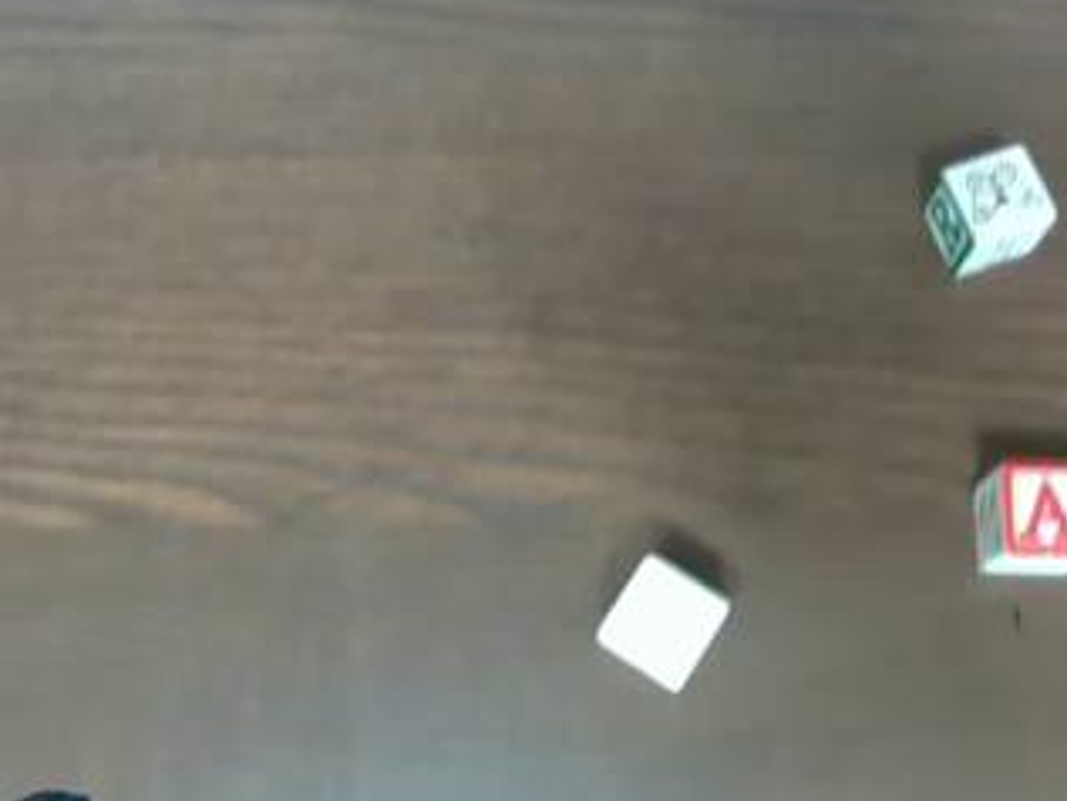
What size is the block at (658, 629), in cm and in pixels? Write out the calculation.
Real size ≈ 3.3 cm
Edge pixels: (634, 667), (692, 577)
Size in pixels = √((692 − 634)² + (667 − 577)²) = 107 px
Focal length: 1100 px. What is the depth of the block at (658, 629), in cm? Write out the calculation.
Distance from the camera = focal length × real size / size in pixels = 1100 × 3.3 / 107 = 33.9 cm
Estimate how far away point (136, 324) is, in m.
0.398
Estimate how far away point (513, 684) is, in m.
0.361
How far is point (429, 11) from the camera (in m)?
0.428
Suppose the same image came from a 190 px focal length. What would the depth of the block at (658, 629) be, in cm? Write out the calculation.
Distance from the camera = focal length × real size / size in pixels = 190 × 3.3 / 107 = 5.9 cm
